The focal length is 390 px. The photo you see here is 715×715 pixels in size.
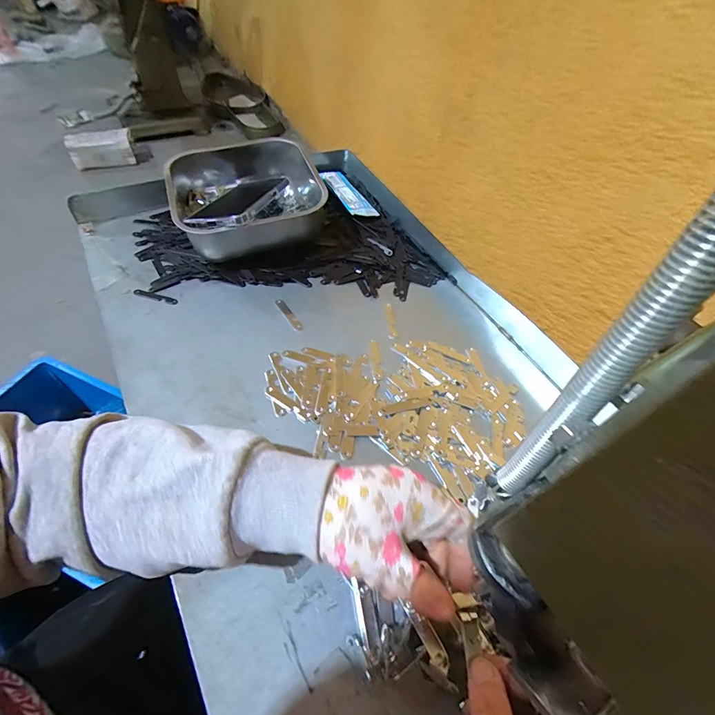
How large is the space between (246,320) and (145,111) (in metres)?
2.28

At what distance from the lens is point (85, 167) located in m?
2.02

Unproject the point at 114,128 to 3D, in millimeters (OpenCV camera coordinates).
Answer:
(-1146, -1081, 1852)

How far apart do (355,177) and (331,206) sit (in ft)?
0.32

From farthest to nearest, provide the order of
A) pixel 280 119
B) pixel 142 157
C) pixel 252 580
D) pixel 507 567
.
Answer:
1. pixel 280 119
2. pixel 142 157
3. pixel 252 580
4. pixel 507 567

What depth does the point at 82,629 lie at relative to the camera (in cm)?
40.6

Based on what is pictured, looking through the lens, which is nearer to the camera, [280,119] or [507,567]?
[507,567]

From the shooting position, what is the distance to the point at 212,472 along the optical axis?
9.39 inches

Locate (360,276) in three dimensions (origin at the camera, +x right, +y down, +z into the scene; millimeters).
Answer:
(4, -102, 495)

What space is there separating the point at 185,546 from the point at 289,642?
0.10 meters

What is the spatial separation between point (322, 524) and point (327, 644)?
4.16 inches

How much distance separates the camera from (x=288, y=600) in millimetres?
280

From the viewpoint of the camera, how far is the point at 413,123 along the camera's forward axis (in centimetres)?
132.4

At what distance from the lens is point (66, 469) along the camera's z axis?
24.8 cm

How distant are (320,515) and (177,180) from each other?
0.48m

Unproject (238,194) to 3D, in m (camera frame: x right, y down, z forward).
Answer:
(-0.168, -0.230, 0.555)

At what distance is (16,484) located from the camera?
0.24 m

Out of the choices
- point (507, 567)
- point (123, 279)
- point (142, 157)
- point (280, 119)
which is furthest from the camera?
point (280, 119)

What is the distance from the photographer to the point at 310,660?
0.857 ft

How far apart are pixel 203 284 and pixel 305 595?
35.2 centimetres

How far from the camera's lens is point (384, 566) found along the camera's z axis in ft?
0.74

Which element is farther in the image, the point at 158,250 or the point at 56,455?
the point at 158,250

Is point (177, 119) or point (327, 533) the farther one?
point (177, 119)
